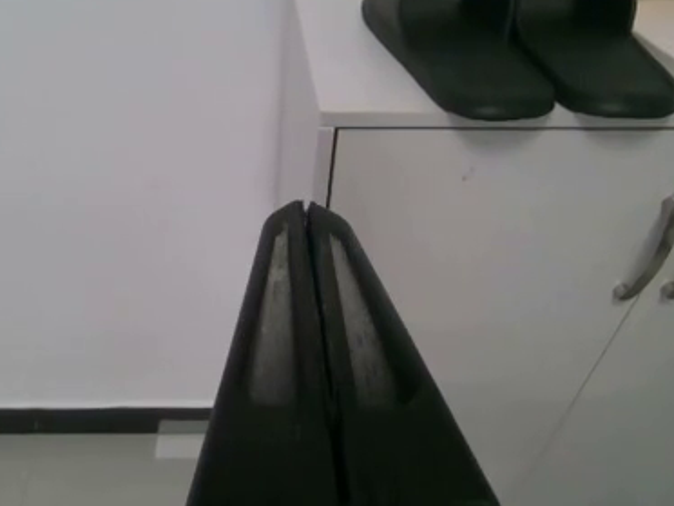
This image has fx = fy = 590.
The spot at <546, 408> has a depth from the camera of 21 in.
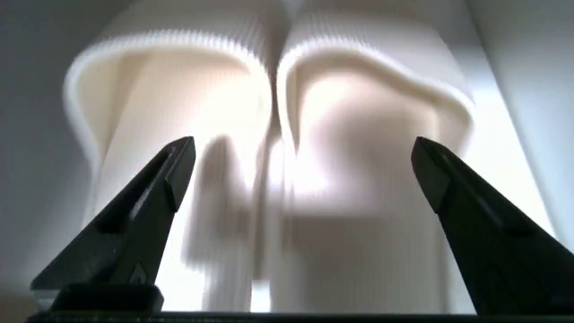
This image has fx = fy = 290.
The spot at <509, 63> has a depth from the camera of 7 in.
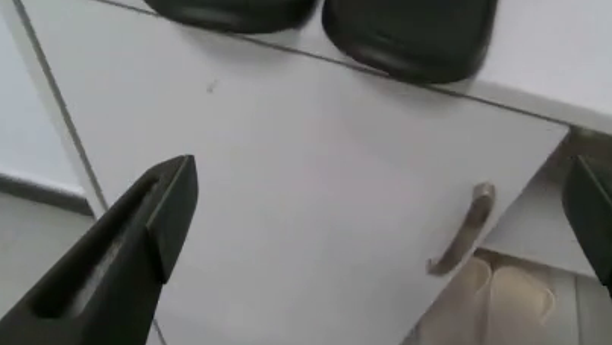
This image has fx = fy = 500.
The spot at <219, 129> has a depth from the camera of 12 in.
